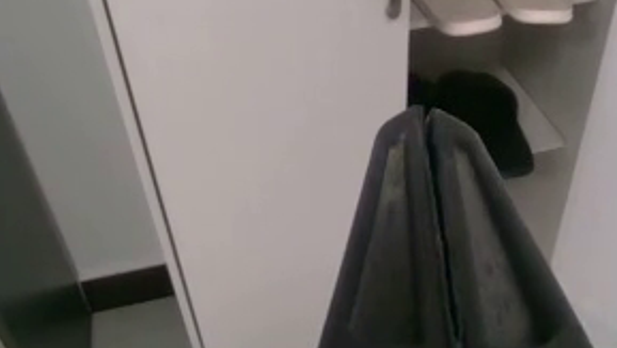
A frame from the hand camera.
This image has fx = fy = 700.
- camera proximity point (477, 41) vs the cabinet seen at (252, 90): the cabinet seen at (252, 90)
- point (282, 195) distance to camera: 29.2in
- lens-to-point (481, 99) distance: 36.3in
